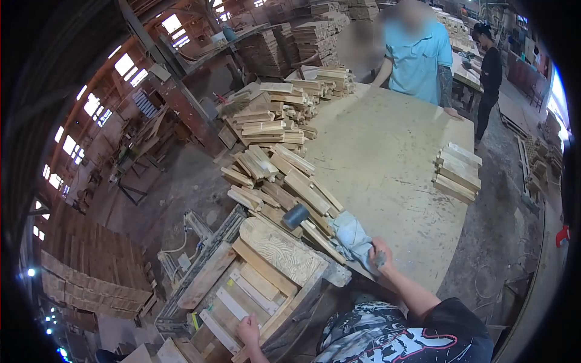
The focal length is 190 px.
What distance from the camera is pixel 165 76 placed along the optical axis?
4.307ft

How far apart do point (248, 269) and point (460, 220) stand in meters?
0.963

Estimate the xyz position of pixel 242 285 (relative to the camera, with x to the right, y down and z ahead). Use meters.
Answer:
(-0.227, 0.475, 0.754)

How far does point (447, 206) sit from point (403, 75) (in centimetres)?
85.4

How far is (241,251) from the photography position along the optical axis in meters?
0.787

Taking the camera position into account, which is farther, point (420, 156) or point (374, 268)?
point (420, 156)

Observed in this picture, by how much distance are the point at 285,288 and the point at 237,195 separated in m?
0.484

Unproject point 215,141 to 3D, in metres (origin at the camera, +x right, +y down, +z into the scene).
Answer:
(-1.012, -0.550, 2.283)

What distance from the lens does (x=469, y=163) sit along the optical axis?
54.3cm

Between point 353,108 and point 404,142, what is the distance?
38.5 centimetres

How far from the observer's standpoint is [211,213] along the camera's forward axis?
204.0cm

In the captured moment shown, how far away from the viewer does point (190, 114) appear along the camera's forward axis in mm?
1884

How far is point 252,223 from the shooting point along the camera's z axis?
0.789 meters

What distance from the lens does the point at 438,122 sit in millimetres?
786

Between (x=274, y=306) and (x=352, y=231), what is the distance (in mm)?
452

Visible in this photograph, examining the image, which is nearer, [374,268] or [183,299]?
[374,268]

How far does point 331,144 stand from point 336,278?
0.644 meters

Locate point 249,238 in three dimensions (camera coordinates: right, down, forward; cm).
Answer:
(-17.8, 23.8, 75.9)

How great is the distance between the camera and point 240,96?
194.4 centimetres

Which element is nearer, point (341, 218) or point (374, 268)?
point (374, 268)

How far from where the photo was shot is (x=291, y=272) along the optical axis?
64.0cm
